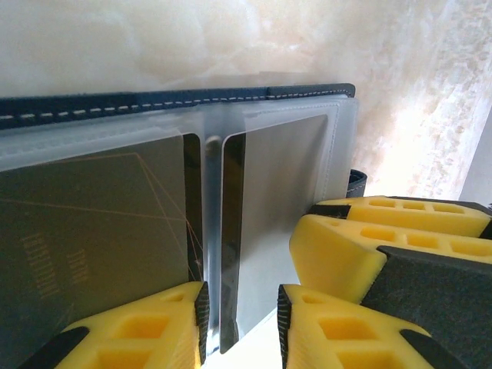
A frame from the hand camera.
Moving the dark card seen at (93, 223) so it sits at the glossy grey card seen at (280, 193): farther from the camera, or closer to the camera? Format: JSON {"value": "farther"}
Does the glossy grey card seen at (280, 193) lie more than 0.011 m from the gripper's line of approach? Format: JSON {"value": true}
Hey, can you tell whether the gripper is left or right of the dark card seen at (93, 223) in this picture? Format: JSON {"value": "right"}
Hey, if I want the gripper to keep clear of the dark card seen at (93, 223), should it head down or up in the picture? Format: JSON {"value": "down"}
